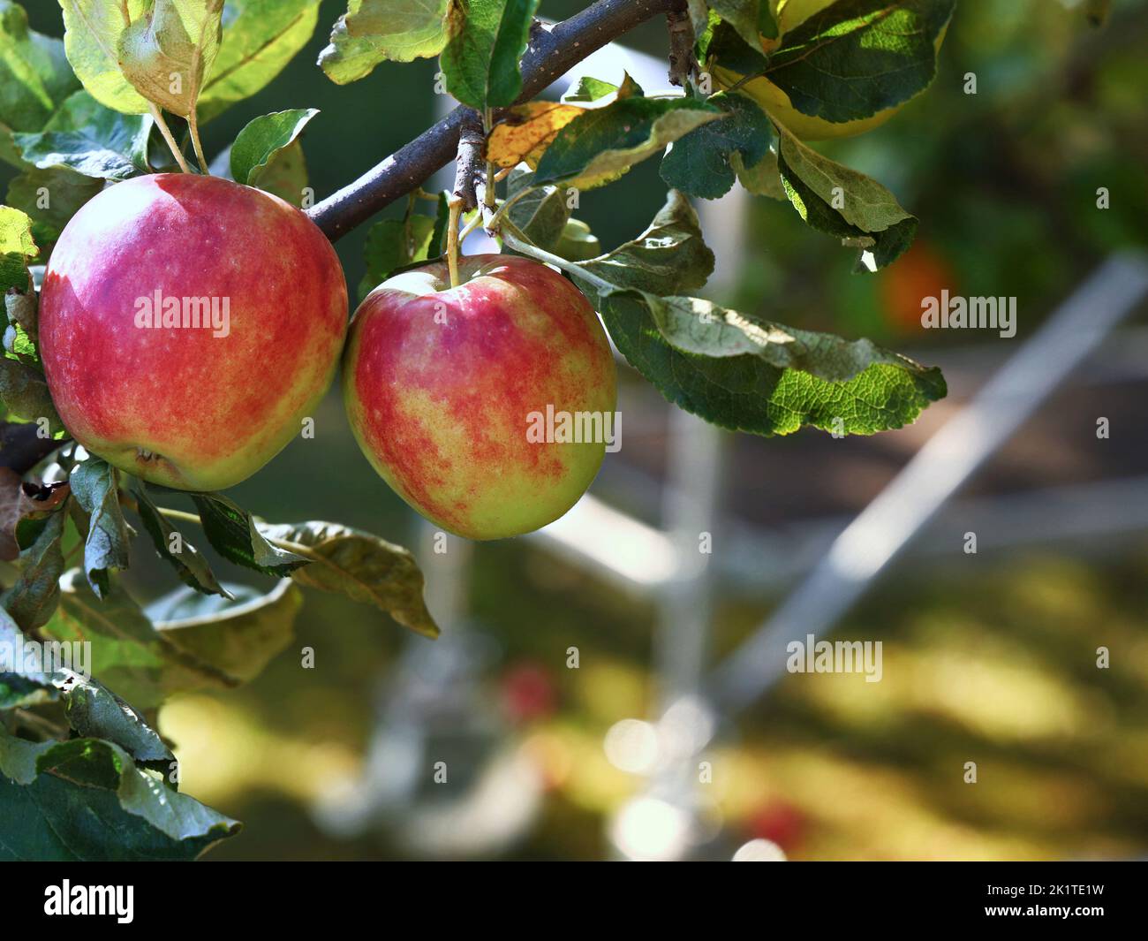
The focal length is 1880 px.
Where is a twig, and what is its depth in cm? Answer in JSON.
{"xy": [469, 160], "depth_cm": 45.0}
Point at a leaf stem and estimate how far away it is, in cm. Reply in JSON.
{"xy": [551, 259], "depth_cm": 45.1}
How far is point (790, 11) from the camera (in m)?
0.47
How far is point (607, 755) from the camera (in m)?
1.71
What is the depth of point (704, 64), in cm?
45.9
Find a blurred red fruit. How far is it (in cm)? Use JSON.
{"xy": [914, 285], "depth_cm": 123.2}
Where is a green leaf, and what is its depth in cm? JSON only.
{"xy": [742, 345], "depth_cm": 41.3}
